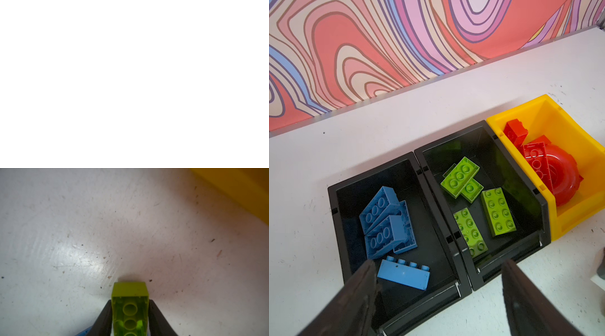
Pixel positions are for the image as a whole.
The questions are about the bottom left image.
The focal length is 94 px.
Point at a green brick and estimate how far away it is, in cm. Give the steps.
Location: (129, 291)
Edge pixels: (112, 308), (148, 308)
Apparent size = 148 − 112 = 36 px
True size ≈ 3.2 cm
Distance from the camera = focal length × true size / apparent size = 94 × 3.2 / 36 = 8.4 cm
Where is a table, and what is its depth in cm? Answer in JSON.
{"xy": [87, 226], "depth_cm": 8.5}
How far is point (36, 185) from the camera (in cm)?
7.6
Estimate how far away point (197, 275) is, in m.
0.10
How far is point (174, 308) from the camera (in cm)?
11.1
